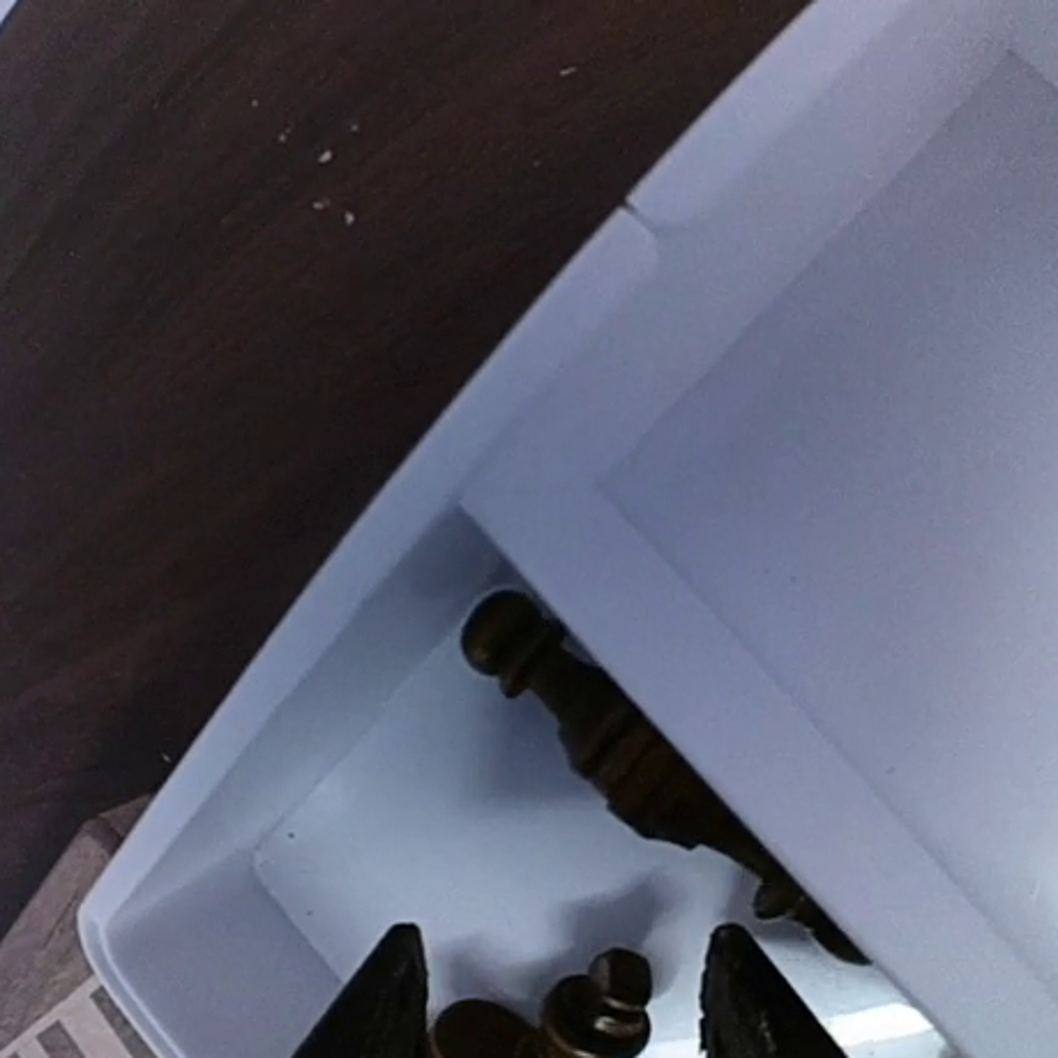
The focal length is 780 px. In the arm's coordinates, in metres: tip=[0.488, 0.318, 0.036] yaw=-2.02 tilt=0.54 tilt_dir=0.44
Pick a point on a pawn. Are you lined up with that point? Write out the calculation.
Pawn: pixel (595, 1024)
Going straight down, the gripper lands at: (602, 919)
Gap right in the picture ≈ 0.003 m
Gap up in the picture ≈ -0.012 m
Picture right, in the arm's axes = (cos(yaw), sin(yaw)) = (cos(-2.02), sin(-2.02)) = (-0.434, -0.901)
Picture up, in the arm's axes = (-sin(yaw), cos(yaw)) = (0.901, -0.434)
Move = gap right · picture right + gap up · picture up = 0.003 · (-0.434, -0.901) + (-0.012) · (0.901, -0.434) = (-0.012, 0.003) m
Goal = tip + move = (0.488, 0.318) + (-0.012, 0.003) = (0.476, 0.321) m
Length of the move = √((-0.012)² + 0.003²) = 0.012 m
Lined up (within 0.02 m)? 0.012 < 0.02, so yes
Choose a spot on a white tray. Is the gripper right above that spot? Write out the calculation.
White tray: pixel (877, 448)
Going straight down, the gripper lands at: (602, 919)
Gap right in the picture ≈ 0.034 m
Gap up in the picture ≈ 0.065 m
Picture right, in the arm's axes = (cos(yaw), sin(yaw)) = (cos(-2.02), sin(-2.02)) = (-0.434, -0.901)
Picture up, in the arm's axes = (-sin(yaw), cos(yaw)) = (0.901, -0.434)
Move = gap right · picture right + gap up · picture up = 0.034 · (-0.434, -0.901) + 0.065 · (0.901, -0.434) = (0.044, -0.059) m
Goal = tip + move = (0.488, 0.318) + (0.044, -0.059) = (0.532, 0.259) m
Length of the move = √(0.044² + (-0.059)²) = 0.074 m
Lined up (within 0.02 m)? 0.074 ≥ 0.02, so no
